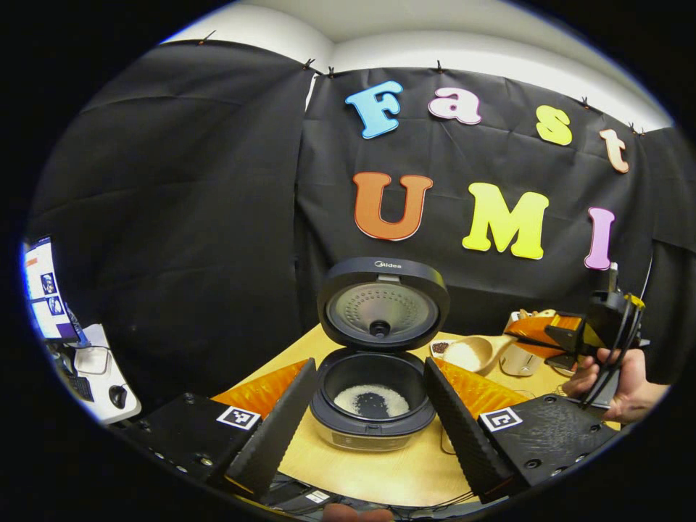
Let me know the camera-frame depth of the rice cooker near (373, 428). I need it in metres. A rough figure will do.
0.25 m.
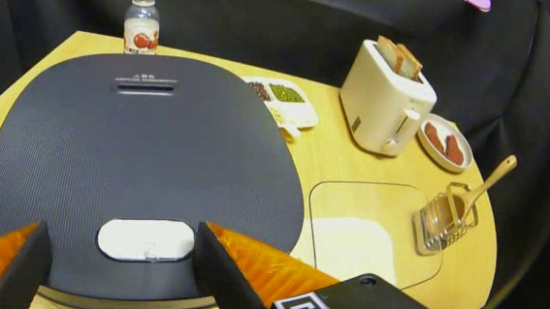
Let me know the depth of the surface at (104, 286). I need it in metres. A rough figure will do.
0.13 m.
